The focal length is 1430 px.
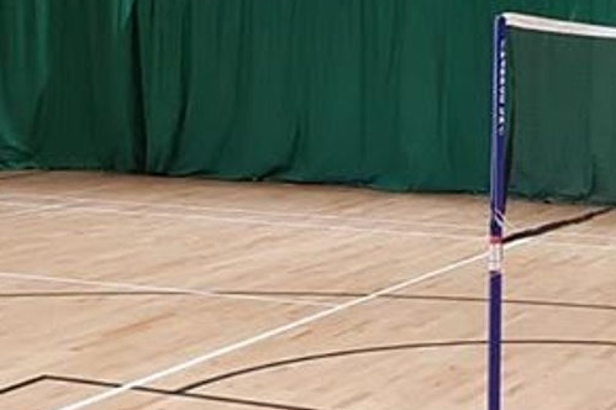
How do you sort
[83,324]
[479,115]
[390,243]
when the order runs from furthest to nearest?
1. [479,115]
2. [390,243]
3. [83,324]

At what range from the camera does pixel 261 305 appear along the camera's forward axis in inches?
300

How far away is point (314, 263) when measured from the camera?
8.94 meters

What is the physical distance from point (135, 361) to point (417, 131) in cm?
667

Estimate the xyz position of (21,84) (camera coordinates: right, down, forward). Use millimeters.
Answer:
(-2884, -1223, 14637)

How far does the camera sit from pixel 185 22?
13.9 m

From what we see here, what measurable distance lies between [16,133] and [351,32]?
12.6 ft

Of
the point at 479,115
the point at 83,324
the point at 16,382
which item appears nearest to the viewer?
the point at 16,382

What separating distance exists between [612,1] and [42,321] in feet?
20.6

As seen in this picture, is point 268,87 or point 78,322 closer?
point 78,322

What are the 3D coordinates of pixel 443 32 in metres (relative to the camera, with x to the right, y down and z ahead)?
(1.20, -1.52, 12.51)

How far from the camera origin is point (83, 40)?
14.4m

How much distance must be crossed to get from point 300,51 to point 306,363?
736cm

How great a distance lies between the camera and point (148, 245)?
9759mm

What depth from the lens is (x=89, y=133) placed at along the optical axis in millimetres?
14564

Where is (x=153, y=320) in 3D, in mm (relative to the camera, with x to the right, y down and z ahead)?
(-768, 575, 7284)

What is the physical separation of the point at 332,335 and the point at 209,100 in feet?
23.9

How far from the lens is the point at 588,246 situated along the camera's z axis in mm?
9507

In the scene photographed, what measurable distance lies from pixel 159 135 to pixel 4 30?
6.45 feet

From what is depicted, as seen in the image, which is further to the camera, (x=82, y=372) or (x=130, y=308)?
(x=130, y=308)

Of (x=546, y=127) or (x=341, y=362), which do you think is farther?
(x=546, y=127)

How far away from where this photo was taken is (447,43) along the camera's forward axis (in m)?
12.5

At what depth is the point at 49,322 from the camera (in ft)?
23.8
